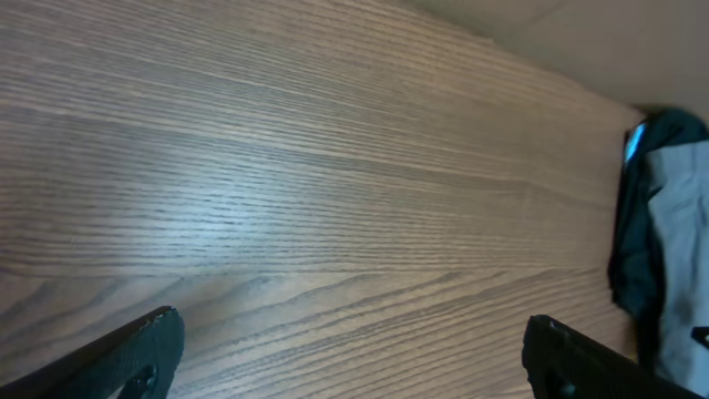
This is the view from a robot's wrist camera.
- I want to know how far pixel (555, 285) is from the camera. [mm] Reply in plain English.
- Depth: 424 mm.
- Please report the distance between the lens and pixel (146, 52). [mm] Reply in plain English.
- About 222 mm from the camera.
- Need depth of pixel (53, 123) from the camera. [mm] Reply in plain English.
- Roughly 195 mm from the viewpoint.
